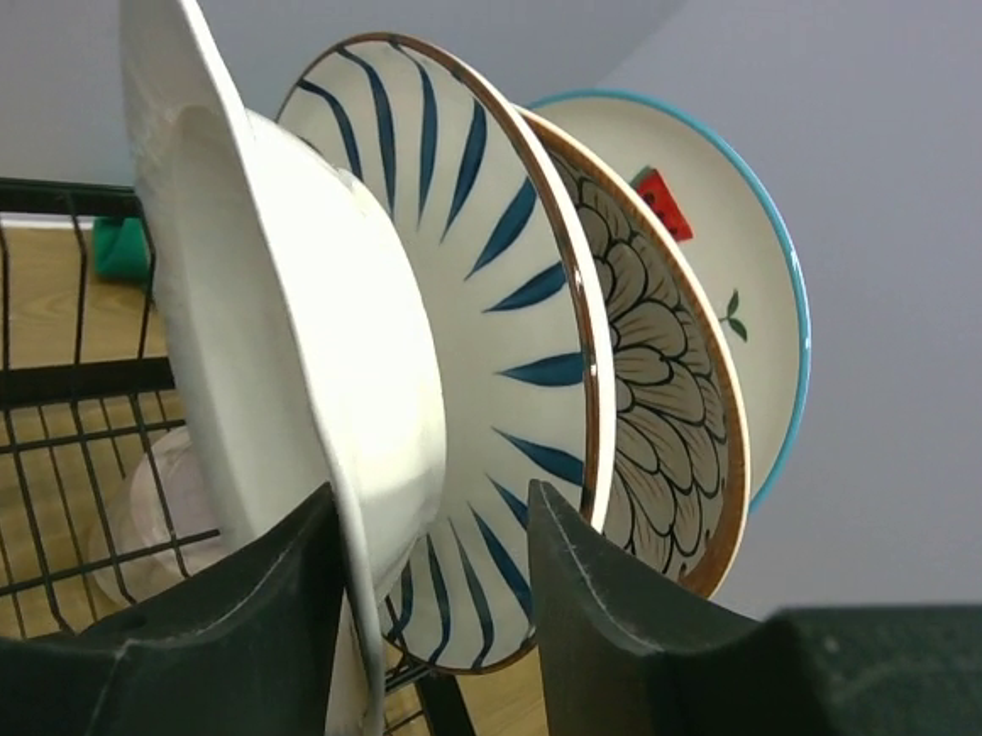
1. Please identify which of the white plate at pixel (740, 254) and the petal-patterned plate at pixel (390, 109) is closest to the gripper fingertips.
The petal-patterned plate.
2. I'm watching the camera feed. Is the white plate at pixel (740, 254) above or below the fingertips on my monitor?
Above.
